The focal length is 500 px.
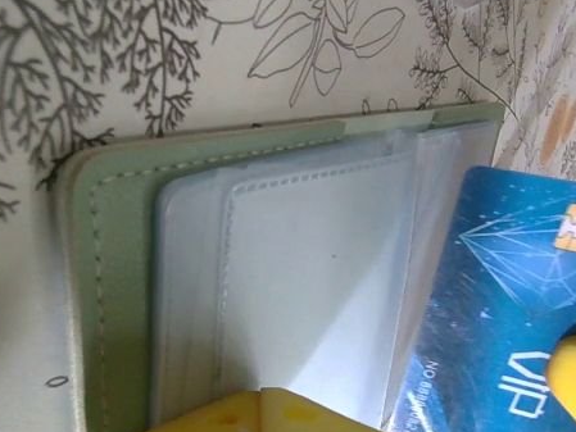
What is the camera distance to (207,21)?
2.70 inches

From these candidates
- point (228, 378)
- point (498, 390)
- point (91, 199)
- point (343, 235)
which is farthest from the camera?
point (498, 390)

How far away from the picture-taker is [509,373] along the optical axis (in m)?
0.136

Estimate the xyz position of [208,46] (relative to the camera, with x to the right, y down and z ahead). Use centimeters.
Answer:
(-1.1, -2.4, 7.0)

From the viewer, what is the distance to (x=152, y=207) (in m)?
0.067

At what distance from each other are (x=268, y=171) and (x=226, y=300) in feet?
0.074

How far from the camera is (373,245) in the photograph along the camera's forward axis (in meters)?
0.122

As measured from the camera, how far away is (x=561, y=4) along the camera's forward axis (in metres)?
0.211

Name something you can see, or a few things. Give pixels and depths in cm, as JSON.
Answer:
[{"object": "blue credit card", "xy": [524, 296], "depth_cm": 13.2}]

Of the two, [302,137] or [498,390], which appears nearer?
[302,137]

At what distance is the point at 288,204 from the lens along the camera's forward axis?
8.9cm

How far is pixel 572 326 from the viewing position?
129 mm

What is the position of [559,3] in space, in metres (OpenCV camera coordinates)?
(0.109, -0.085, 0.210)

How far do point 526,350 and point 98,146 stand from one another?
121 millimetres

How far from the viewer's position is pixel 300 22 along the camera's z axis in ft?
0.277

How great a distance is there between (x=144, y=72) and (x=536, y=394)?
0.419 ft

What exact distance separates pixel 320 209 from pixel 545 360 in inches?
3.12

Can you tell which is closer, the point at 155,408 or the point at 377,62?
the point at 155,408
